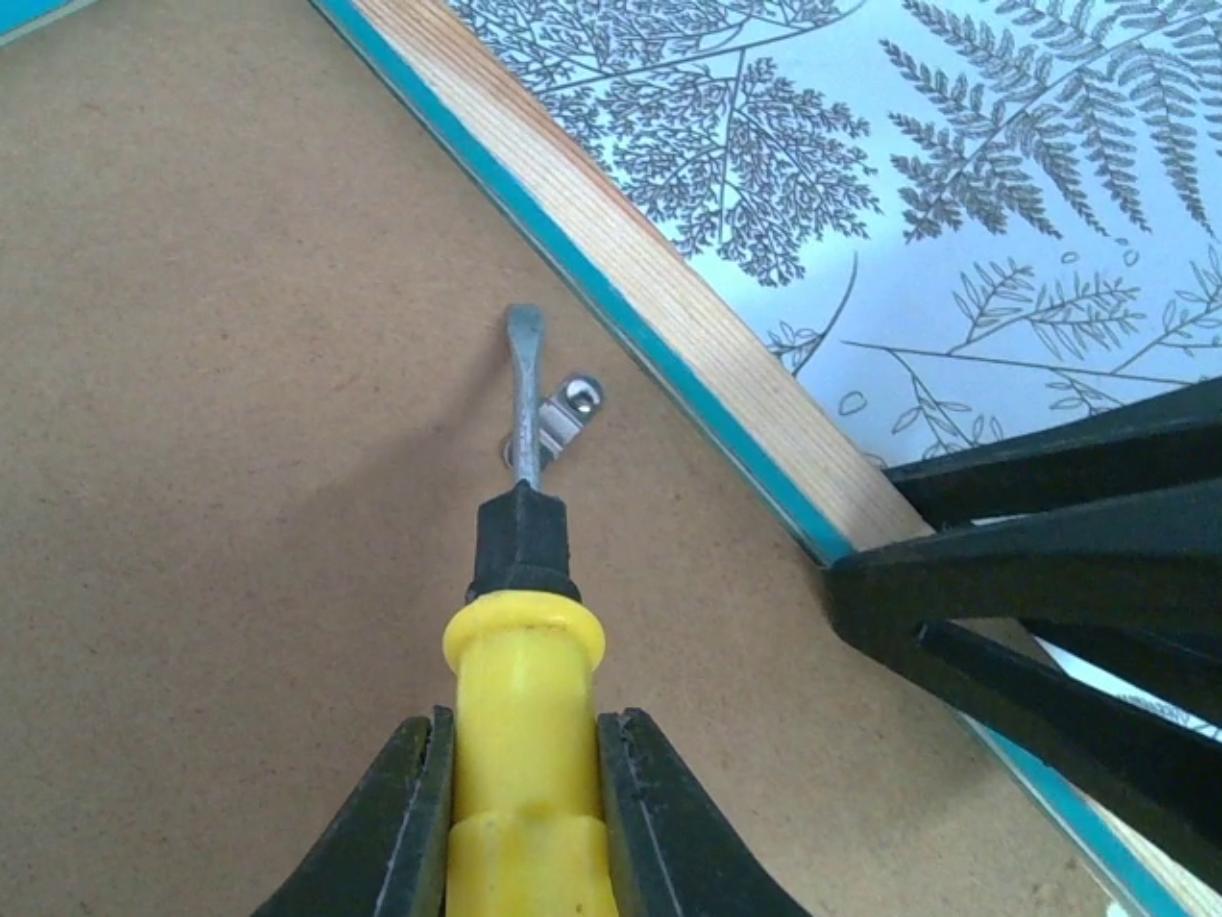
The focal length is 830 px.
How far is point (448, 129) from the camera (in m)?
0.155
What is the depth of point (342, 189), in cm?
15.1
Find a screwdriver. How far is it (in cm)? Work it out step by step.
Pixel: (525, 643)
Edge pixels: (453, 615), (592, 613)
Size in pixels = √((592 − 453)² + (615 − 613)²) = 139 px
Actual size ≈ 1.6 cm
Depth = focal length × actual size ÷ size in pixels = 830 × 1.6 ÷ 139 = 9.6 cm
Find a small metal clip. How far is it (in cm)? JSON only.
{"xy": [569, 404], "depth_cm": 14.6}
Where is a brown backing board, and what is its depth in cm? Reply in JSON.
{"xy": [100, 350], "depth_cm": 13.5}
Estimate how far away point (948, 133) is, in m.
0.193
